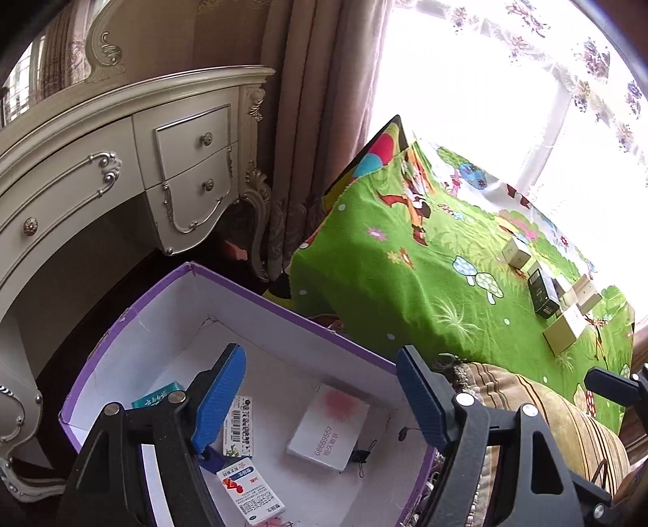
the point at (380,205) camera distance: 32.2cm.
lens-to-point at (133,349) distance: 21.3cm.
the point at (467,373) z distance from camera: 22.0cm.
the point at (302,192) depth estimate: 71.3cm.
